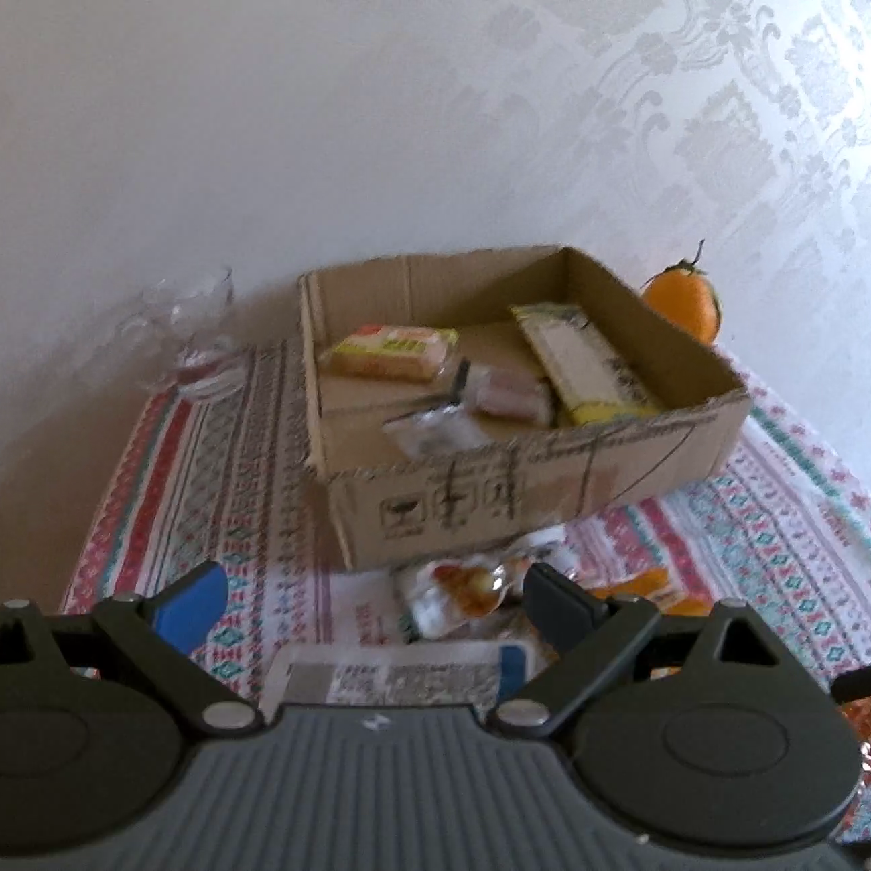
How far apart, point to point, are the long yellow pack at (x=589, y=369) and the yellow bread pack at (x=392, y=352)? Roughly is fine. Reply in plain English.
It comes to 14 centimetres.
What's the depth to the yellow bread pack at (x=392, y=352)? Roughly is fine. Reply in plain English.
Depth: 36 centimetres.
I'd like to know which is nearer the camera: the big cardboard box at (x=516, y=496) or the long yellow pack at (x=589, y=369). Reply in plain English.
The big cardboard box is closest.
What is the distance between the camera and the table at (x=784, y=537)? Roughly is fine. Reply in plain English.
I'd say 23 centimetres.
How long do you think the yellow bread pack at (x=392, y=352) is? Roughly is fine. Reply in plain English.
I make the yellow bread pack at (x=392, y=352) about 9 centimetres.
